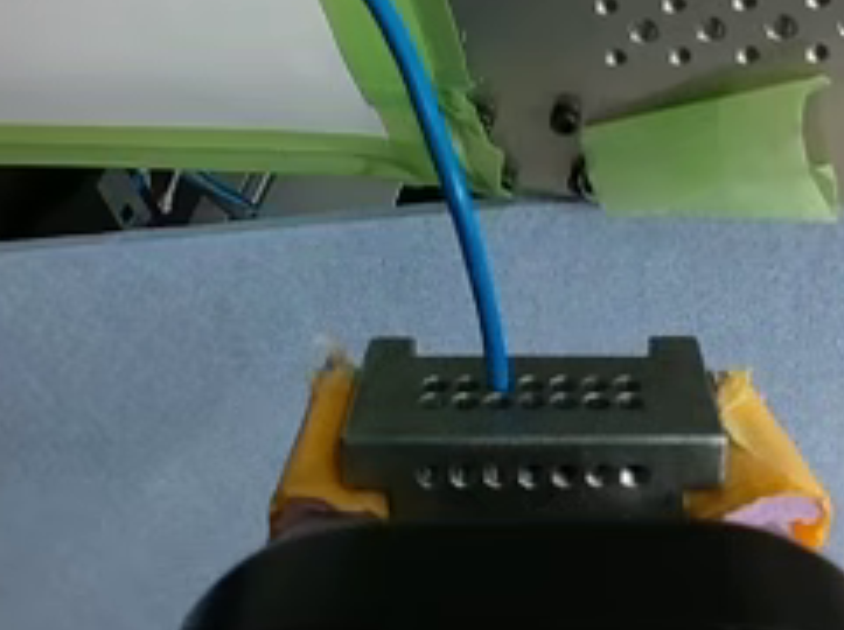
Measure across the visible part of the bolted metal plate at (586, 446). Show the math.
Physical span: about 3.9 cm
Opposite edges: (344, 428), (719, 428)
Span in pixels = 719 - 344 = 375 px
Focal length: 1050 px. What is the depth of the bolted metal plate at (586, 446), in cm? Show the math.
Depth = focal length * physical span / span in pixels = 1050 * 3.9 / 375 = 10.9 cm
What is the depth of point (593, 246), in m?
0.405
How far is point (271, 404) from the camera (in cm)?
48.0
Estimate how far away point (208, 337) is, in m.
0.451
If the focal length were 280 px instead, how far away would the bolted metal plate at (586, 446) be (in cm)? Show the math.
Depth = focal length * physical span / span in pixels = 280 * 3.9 / 375 = 2.9 cm
